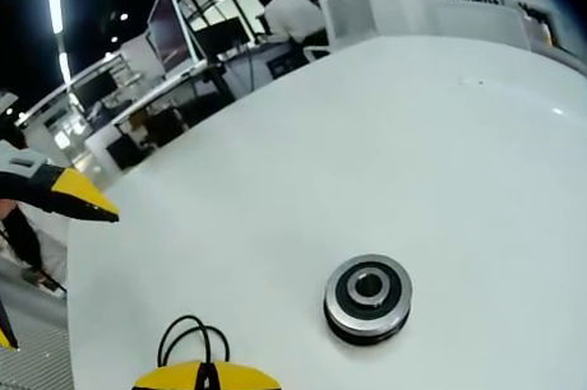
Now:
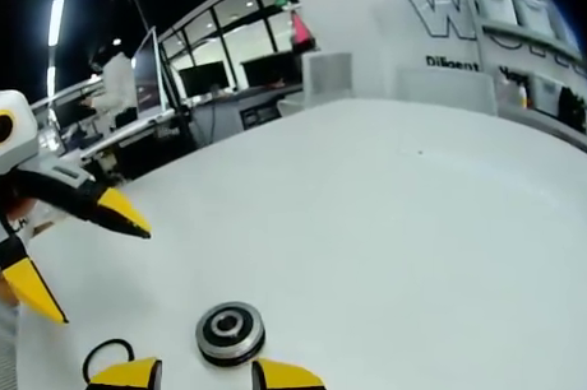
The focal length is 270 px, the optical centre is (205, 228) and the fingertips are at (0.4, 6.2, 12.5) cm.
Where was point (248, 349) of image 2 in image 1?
[394, 323]
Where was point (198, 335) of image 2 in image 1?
[328, 301]
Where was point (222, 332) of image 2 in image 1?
[363, 297]
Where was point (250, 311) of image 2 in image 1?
[395, 269]
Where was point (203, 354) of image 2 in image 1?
[332, 328]
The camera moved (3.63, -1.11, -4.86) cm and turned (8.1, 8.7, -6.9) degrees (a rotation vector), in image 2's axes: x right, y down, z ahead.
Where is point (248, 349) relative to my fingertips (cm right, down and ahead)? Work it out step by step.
In image 1: (394, 323)
Lens distortion: too large to triangulate
Depth ≈ 14.0 cm
Right of the camera ≈ 2.4 cm
Down from the camera ≈ 6.8 cm
Offset = (right, down, depth) - fingertips = (2.4, 6.8, 14.0) - (0.4, 6.2, 12.5) = (2.0, 0.6, 1.5) cm
Between the fingers? maybe
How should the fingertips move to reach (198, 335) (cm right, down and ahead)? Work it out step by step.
In image 1: (328, 301)
Lens distortion: too large to triangulate
Depth ≈ 15.7 cm
Right of the camera ≈ -0.4 cm
Down from the camera ≈ 6.6 cm
Offset = (right, down, depth) - fingertips = (-0.4, 6.6, 15.7) - (0.4, 6.2, 12.5) = (-0.8, 0.4, 3.2) cm
Between the fingers? no
